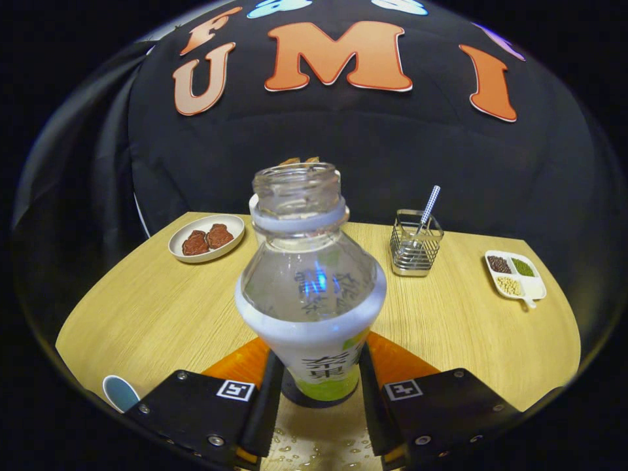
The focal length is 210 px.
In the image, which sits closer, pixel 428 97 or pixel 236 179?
pixel 428 97

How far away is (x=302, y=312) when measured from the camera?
2.70 inches

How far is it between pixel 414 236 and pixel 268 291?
288 millimetres

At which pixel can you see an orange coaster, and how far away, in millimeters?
(241, 362), 93 millimeters

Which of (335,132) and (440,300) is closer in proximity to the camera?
(440,300)

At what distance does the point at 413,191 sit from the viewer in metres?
0.462

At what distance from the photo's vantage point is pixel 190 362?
0.189 meters

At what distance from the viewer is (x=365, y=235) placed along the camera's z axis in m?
0.486

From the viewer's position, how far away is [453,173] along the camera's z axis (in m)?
0.399

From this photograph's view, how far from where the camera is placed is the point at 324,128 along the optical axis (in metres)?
0.446

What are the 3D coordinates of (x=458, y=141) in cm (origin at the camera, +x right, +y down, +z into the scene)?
(31.8, -24.7, 35.5)

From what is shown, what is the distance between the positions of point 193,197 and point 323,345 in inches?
31.98

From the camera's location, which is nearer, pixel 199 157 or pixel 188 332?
pixel 188 332

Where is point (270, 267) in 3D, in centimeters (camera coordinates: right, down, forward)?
(-1.6, 1.3, 7.6)

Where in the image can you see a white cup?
[254,204]

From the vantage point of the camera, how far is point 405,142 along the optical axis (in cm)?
40.3

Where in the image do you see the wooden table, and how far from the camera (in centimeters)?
(159, 307), 27.5 centimeters

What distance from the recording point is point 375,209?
51.8 cm

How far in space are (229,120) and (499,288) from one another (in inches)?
30.76

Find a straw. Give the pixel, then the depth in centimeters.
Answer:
[428,208], 33.5 centimeters

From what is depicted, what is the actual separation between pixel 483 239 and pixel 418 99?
413 millimetres

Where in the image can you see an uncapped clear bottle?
(314, 281)
